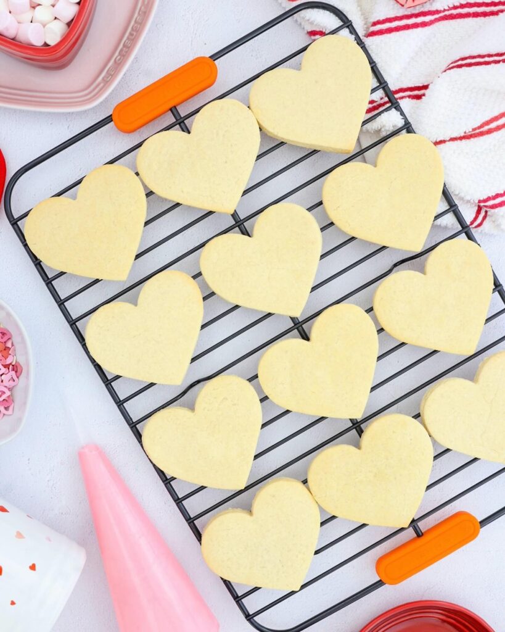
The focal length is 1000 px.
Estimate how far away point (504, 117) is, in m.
0.584
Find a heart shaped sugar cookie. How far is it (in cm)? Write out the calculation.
Position in the image: (375, 473)
Opposite edges: (319, 502), (431, 444)
Apparent size = √((431 − 319)² + (502 − 444)²) = 126 px
Real size ≈ 7.4 cm
Depth = focal length × real size ÷ apparent size = 1000 × 7.4 ÷ 126 = 58.7 cm
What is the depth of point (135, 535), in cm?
59.3
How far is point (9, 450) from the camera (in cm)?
62.8
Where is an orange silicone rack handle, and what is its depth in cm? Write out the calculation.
Position in the image: (427, 548)
Opposite edges: (379, 576), (478, 520)
Apparent size = √((478 − 379)² + (576 − 520)²) = 114 px
Real size ≈ 6.7 cm
Depth = focal length × real size ÷ apparent size = 1000 × 6.7 ÷ 114 = 58.8 cm
